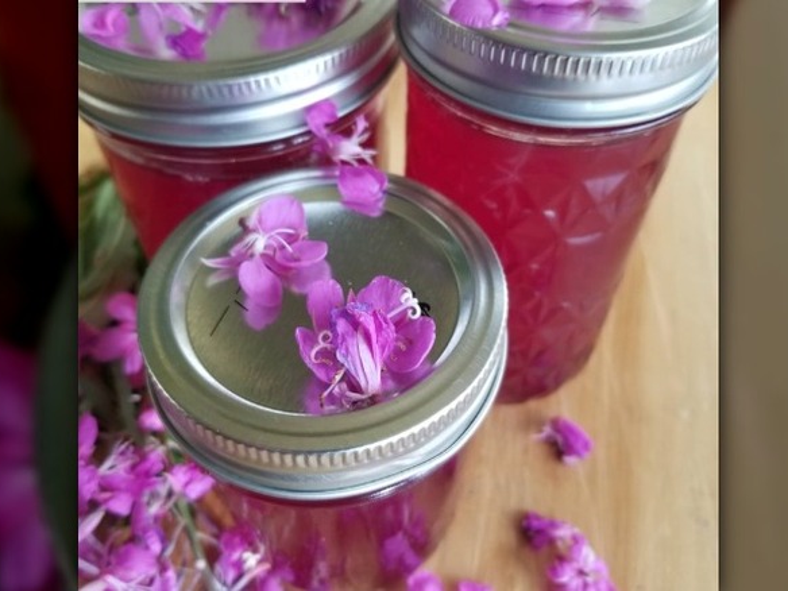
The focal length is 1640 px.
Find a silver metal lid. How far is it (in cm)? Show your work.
Location: (269, 371)
Opposite edges: (150, 379), (506, 306)
Span in pixels = sqrt((506 - 150)**2 + (379 - 306)**2) = 363 px
True span ~ 7.2 cm
Depth = focal length * true span / span in pixels = 1640 * 7.2 / 363 = 32.5 cm
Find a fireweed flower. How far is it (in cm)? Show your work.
Location: (363, 339)
Opposite edges: (306, 364), (420, 313)
Span in pixels = sqrt((420 - 306)**2 + (364 - 313)**2) = 125 px
True span ~ 2.4 cm
Depth = focal length * true span / span in pixels = 1640 * 2.4 / 125 = 31.5 cm
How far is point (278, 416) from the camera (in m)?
0.310
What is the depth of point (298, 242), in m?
0.341
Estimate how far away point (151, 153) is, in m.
0.365
